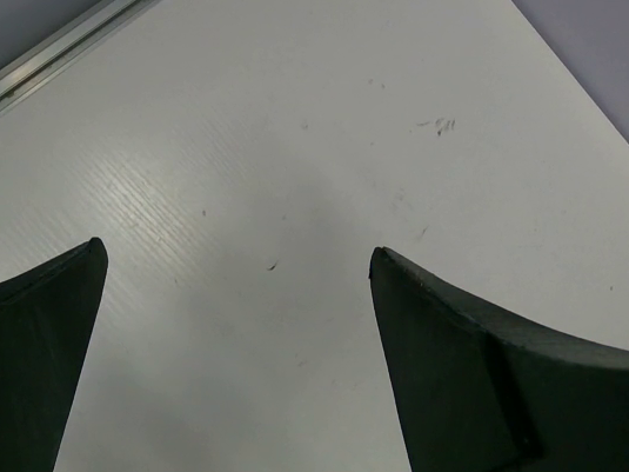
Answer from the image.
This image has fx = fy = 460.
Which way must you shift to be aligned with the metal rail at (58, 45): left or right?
The metal rail at (58, 45)? left.

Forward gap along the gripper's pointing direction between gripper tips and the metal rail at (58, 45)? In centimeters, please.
Around 25.0 centimeters forward.

